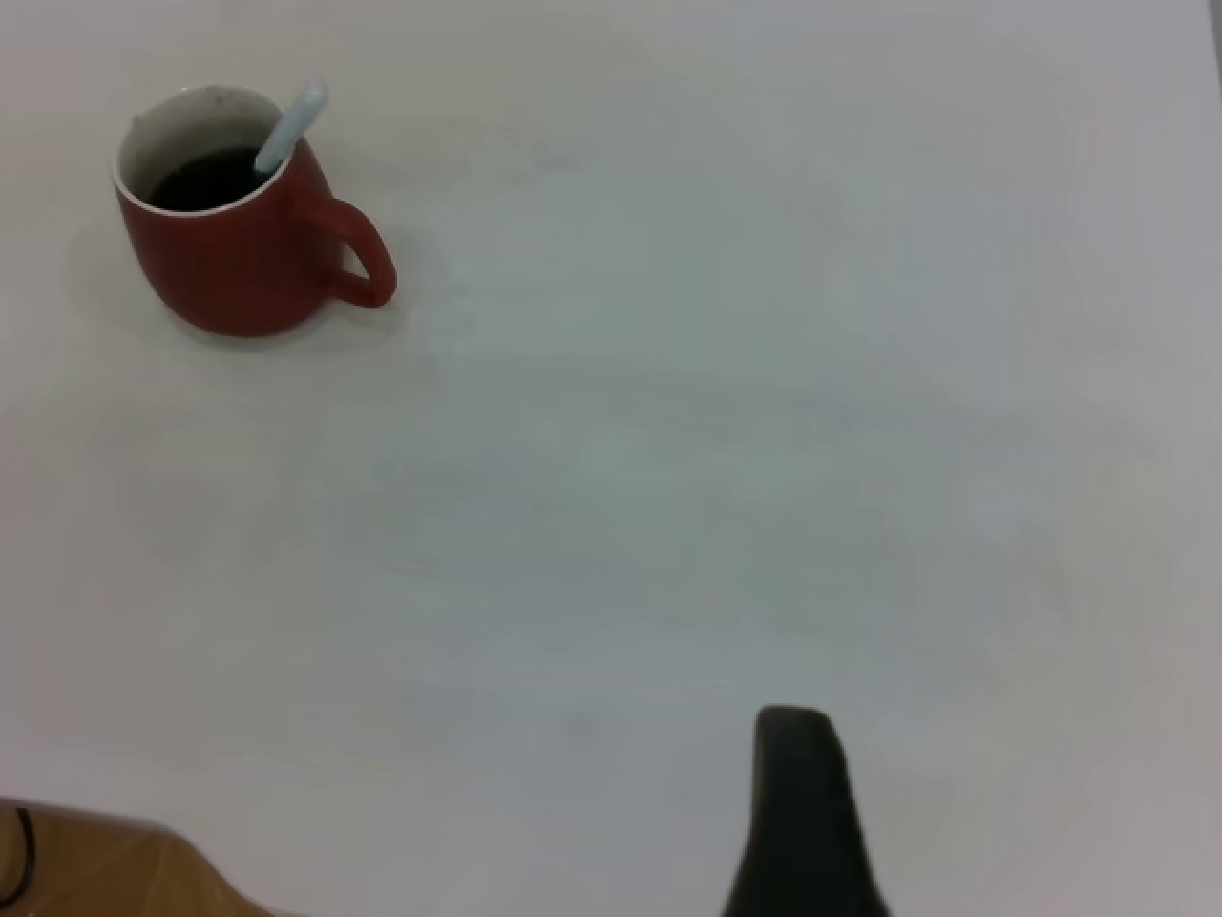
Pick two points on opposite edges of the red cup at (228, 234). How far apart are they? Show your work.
Physical size: about 9.6 cm
Edge pixels: (156, 292), (318, 164)
Size in the image = sqrt((318 - 156)^2 + (292 - 164)^2) = 206 px
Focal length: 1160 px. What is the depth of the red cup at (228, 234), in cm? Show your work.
Depth = focal length * physical size / size in the image = 1160 * 9.6 / 206 = 54.1 cm
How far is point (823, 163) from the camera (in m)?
0.626
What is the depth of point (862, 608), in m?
0.499
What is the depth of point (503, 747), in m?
0.468
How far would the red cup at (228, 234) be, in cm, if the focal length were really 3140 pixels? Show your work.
Depth = focal length * physical size / size in the image = 3140 * 9.6 / 206 = 146.3 cm
